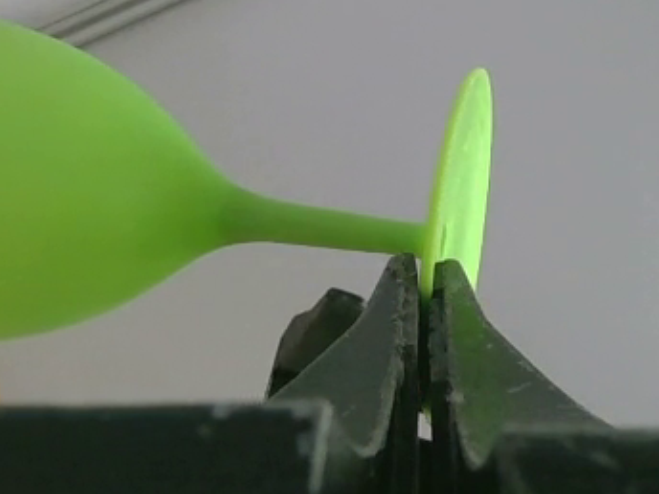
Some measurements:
Q: Which lies at the greater depth: the point at (190, 290) or the point at (100, 196)?
A: The point at (190, 290).
Q: In this picture, how far from the camera is the point at (127, 102)?
A: About 16.3 cm.
Q: Does the point at (477, 399) sit beyond the 5.6 cm mark from the camera? Write 1 for yes and 0 for no.
A: 1
